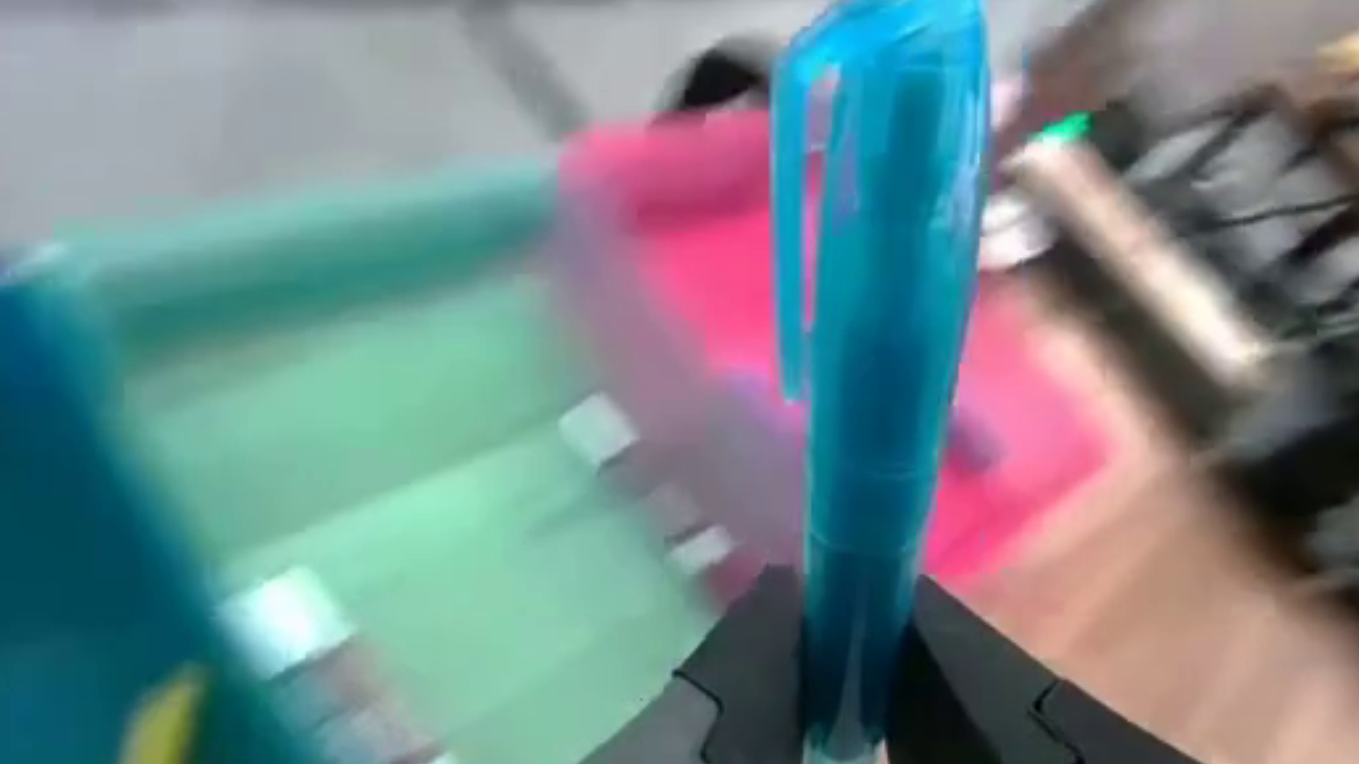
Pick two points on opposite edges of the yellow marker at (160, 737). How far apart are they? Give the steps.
Real size ≈ 1.8 cm
Opposite edges: (126, 729), (190, 745)
Size in the image = sqrt((190 - 126)^2 + (745 - 729)^2) = 66 px
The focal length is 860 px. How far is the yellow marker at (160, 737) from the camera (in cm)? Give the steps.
Depth = focal length * real size / size in the image = 860 * 1.8 / 66 = 23.5 cm
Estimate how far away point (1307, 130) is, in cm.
141.1
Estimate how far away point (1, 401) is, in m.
0.269
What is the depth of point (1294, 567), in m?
0.567
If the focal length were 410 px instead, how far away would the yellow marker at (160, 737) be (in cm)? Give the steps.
Depth = focal length * real size / size in the image = 410 * 1.8 / 66 = 11.2 cm
